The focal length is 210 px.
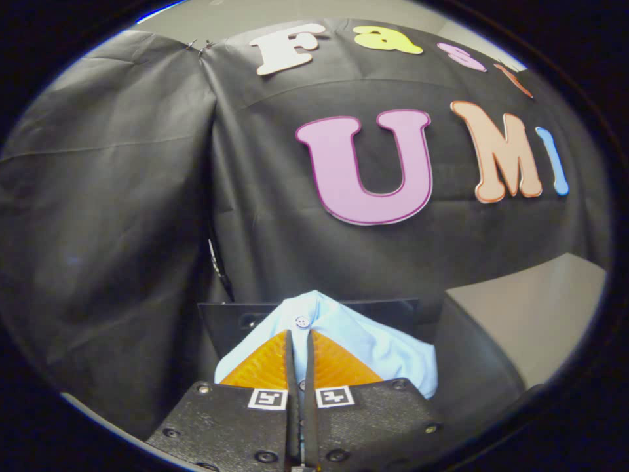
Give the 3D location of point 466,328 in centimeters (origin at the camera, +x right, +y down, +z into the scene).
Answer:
(18.4, 12.1, 18.4)

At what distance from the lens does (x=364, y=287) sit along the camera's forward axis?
20.46 inches

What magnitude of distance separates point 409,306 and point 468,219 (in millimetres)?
332

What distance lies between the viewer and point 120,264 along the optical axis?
0.249 m

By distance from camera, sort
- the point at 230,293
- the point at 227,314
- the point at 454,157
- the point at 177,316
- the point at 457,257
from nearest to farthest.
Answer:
the point at 227,314, the point at 177,316, the point at 454,157, the point at 457,257, the point at 230,293

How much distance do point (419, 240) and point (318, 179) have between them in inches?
11.28

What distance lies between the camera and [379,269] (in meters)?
0.502

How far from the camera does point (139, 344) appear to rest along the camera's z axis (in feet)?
0.778

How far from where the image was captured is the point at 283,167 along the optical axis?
1.628 ft

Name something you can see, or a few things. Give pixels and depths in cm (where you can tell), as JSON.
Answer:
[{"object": "light blue buttoned shirt", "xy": [366, 340]}, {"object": "dark flat panel", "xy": [235, 321], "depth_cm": 29.2}, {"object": "small button", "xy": [302, 322]}, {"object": "black cloth wall", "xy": [127, 216], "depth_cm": 27.0}]

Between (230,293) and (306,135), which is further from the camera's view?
(230,293)

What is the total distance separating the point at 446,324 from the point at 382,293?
0.878ft

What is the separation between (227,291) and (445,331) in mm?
501

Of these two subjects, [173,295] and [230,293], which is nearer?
[173,295]

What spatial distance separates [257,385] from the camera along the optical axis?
6.7cm

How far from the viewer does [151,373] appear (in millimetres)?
228

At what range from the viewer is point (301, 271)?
1.790ft

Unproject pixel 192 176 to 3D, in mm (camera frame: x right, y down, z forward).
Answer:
(-273, -159, 412)
